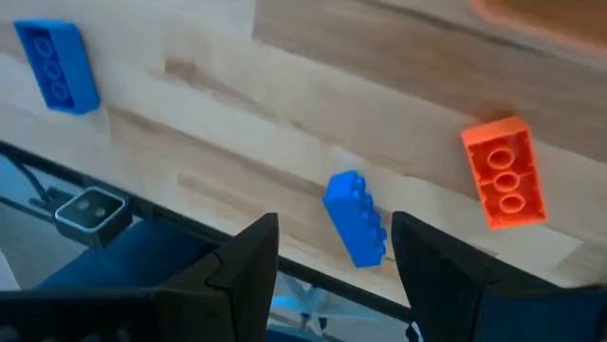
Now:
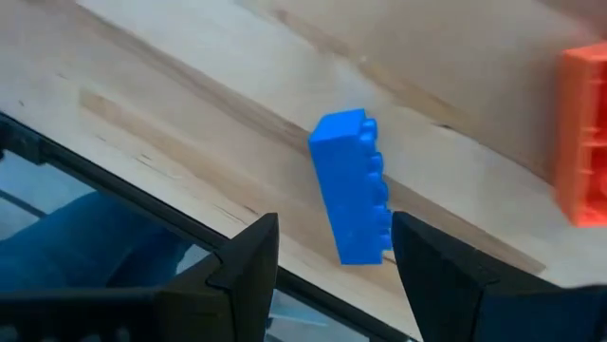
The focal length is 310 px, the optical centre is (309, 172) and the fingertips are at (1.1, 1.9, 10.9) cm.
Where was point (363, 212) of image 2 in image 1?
[364, 233]
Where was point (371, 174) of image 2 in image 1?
[366, 209]
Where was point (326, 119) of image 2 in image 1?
[333, 178]
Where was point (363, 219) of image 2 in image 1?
[365, 238]
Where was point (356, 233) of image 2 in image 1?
[361, 247]
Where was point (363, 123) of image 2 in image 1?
[356, 180]
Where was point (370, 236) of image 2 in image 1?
[371, 248]
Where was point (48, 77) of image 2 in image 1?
[159, 170]
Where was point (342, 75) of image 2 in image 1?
[339, 154]
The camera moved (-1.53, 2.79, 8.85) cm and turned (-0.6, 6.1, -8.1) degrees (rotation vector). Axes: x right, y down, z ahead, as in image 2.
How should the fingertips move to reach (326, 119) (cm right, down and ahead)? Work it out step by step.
In image 1: (333, 178)
Lens distortion: small
Without the rotation = (333, 178) rotated by (0.6, -6.1, 8.1) degrees = (299, 176)
Shift in y = 176 − 119 = 57 px
Pixels from centre = 176 − 172 = 4 px
Depth = (focal length × move down − pixels from centre × move ahead) ÷ shift = (310 × 2.79 − 4 × 8.85) ÷ 57 = (864.9 − 35.4) ÷ 57 = 829.5 ÷ 57 = 14.6 cm
Right of the camera = (x − centre x) × depth ÷ focal length = (326 − 309) × 14.6 ÷ 310 = 0.8 cm
Down from the camera = (y − centre y) × depth ÷ focal length = (119 − 172) × 14.6 ÷ 310 = -2.5 cm
Offset = (right, down, depth) − fingertips = (0.8, -2.5, 14.6) − (1.1, 1.9, 10.9) = (-0.3, -4.4, 3.7) cm
Between the fingers? no
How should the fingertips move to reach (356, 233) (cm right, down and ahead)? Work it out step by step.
In image 1: (361, 247)
Lens distortion: small
Without the rotation = (361, 247) rotated by (0.6, -6.1, 8.1) degrees = (317, 247)
Shift in x = 317 − 356 = -39 px
Pixels from centre = 317 − 309 = 8 px
Depth = (focal length × move right − pixels from centre × move ahead) ÷ shift = (310 × (-1.53) − 8 × 8.85) ÷ (-39) = (-474.3 − 70.8) ÷ (-39) = -545.1 ÷ (-39) = 14.0 cm
Right of the camera = (x − centre x) × depth ÷ focal length = (356 − 309) × 14.0 ÷ 310 = 2.1 cm
Down from the camera = (y − centre y) × depth ÷ focal length = (233 − 172) × 14.0 ÷ 310 = 2.8 cm
Offset = (right, down, depth) − fingertips = (2.1, 2.8, 14.0) − (1.1, 1.9, 10.9) = (1.0, 0.9, 3.1) cm
Between the fingers? no
